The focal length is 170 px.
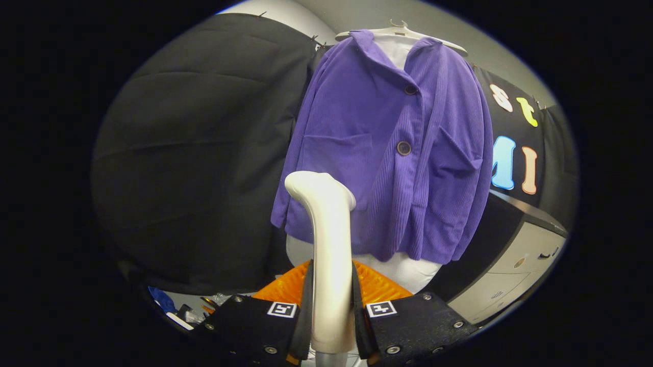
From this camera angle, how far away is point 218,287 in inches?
25.72

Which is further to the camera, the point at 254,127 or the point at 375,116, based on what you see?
the point at 254,127

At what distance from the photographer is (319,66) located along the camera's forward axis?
28.7 centimetres

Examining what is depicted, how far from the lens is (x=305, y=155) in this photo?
0.287 metres

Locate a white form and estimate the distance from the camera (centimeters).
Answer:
(408,270), 23.6 centimeters

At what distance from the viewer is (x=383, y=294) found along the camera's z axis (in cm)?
8.1

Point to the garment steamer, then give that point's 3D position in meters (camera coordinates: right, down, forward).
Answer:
[329, 239], at (-0.002, 0.045, 0.127)

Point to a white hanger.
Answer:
(403,31)

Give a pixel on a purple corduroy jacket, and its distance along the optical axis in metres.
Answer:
(387,148), 0.225 metres

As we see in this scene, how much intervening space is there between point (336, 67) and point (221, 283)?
3.984 ft

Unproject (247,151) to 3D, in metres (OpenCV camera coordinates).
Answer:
(-0.388, -0.202, 0.680)

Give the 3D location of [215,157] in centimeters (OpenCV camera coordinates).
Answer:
(-50.4, -16.2, 58.2)

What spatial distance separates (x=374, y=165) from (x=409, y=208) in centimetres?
9.3

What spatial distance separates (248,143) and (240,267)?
783mm

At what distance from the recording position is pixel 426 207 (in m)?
0.205

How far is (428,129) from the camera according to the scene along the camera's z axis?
19.6cm

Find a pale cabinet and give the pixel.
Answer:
(515, 270)

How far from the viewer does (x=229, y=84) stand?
47.5 cm

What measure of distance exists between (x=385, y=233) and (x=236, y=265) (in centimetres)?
92.8

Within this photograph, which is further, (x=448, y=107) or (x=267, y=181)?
(x=267, y=181)

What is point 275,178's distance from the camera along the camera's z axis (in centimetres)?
80.3

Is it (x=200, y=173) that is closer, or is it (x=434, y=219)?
(x=434, y=219)
